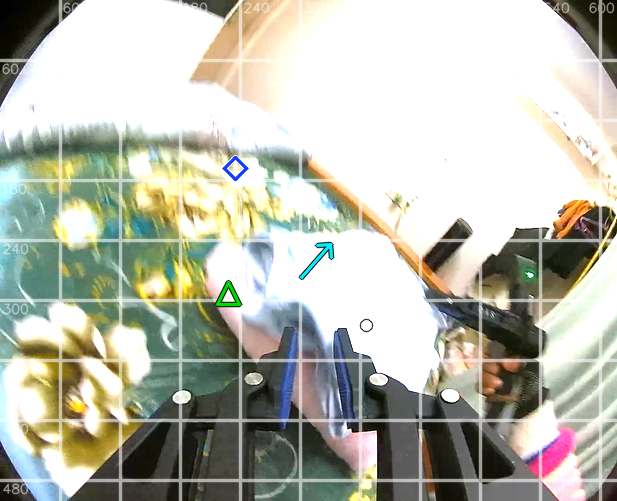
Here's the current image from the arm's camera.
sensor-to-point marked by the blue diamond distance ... 45.2 centimeters
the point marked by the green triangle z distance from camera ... 17.2 centimeters
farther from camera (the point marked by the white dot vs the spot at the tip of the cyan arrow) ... the spot at the tip of the cyan arrow
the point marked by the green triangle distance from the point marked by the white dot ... 11.0 centimeters
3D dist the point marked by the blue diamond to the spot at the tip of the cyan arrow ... 34.2 centimeters
